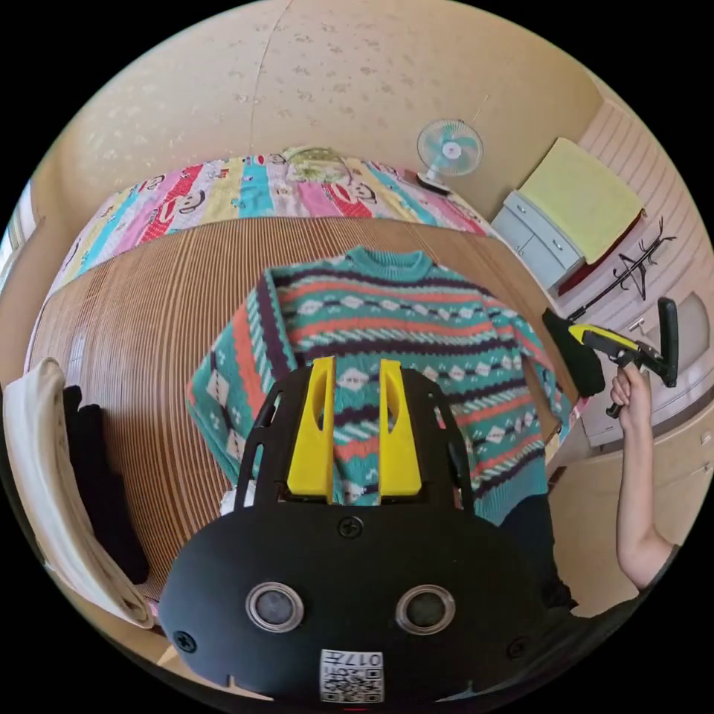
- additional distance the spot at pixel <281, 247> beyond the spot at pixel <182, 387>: 21.5 cm.
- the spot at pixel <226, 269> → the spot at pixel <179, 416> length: 36.2 cm.
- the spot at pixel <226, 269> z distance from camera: 43.1 cm.
